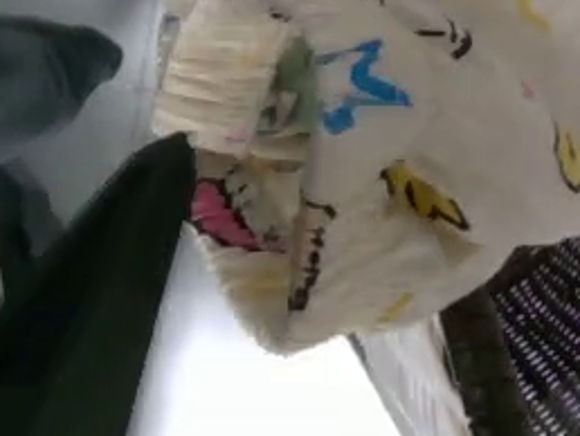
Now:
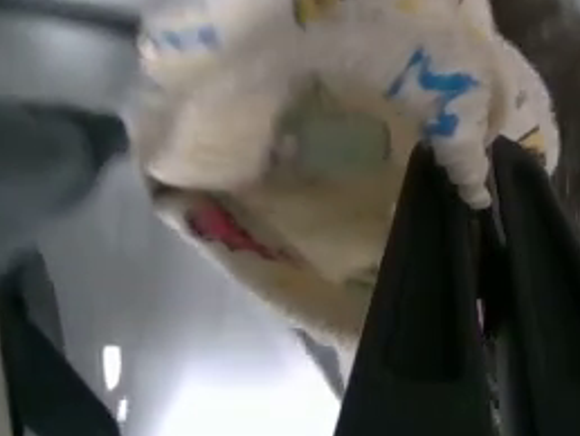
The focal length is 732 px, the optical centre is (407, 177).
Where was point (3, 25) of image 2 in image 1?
out of view
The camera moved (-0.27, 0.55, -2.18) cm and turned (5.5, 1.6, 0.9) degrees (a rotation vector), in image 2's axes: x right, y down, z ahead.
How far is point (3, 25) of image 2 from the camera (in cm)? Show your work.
In image 1: out of view, so can't triangulate
Depth ≈ 57.0 cm
